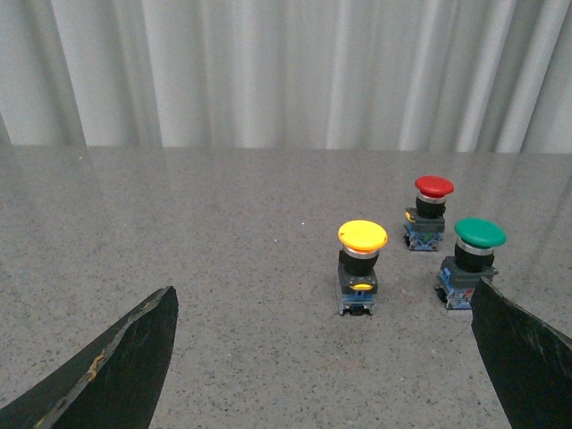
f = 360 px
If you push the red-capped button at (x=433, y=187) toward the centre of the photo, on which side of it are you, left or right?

Right

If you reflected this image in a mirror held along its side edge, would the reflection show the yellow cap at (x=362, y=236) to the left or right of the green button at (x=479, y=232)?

Right

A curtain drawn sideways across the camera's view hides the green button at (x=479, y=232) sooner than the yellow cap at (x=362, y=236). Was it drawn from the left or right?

Right

